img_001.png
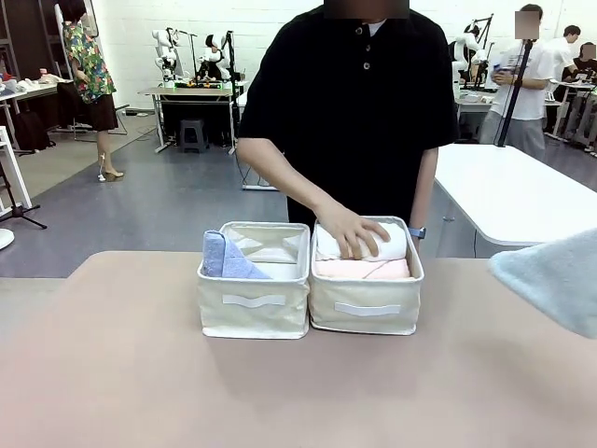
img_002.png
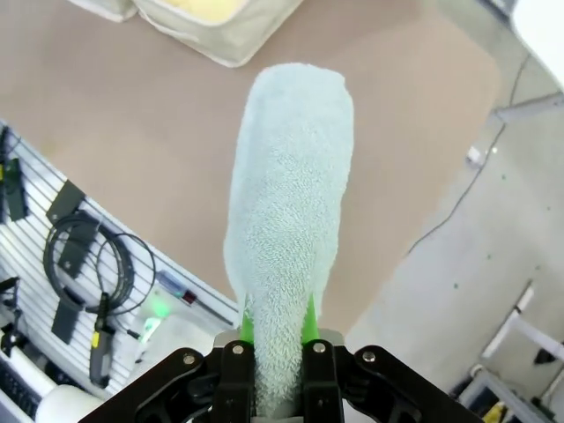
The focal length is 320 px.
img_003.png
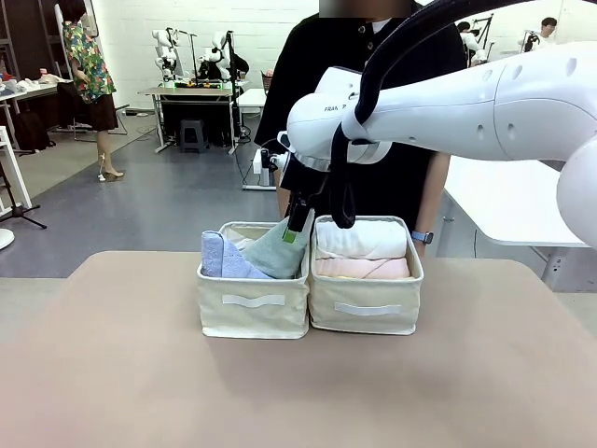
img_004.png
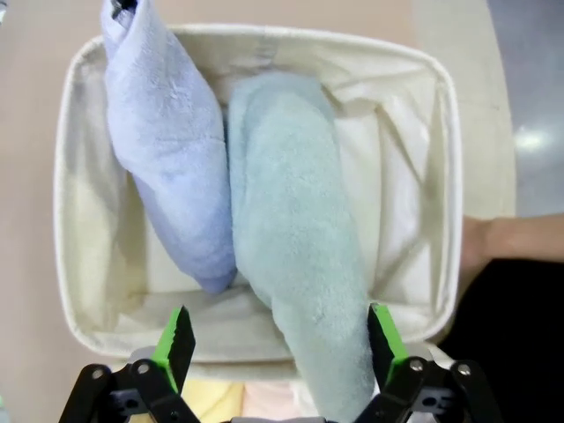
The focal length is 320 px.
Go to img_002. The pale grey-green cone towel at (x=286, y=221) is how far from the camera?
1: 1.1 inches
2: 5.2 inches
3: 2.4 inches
2
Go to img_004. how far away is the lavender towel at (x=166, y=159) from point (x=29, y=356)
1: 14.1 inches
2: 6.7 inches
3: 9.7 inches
1
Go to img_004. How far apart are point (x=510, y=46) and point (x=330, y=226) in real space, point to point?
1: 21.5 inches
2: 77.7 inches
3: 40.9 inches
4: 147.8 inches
2
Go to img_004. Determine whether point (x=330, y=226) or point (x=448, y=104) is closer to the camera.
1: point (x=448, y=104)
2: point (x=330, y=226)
2
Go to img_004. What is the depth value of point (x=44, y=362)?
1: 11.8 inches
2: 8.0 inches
1
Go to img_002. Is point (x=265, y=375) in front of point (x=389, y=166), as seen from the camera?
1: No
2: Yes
2
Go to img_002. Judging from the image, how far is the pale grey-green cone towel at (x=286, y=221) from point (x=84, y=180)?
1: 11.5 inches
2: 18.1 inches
2
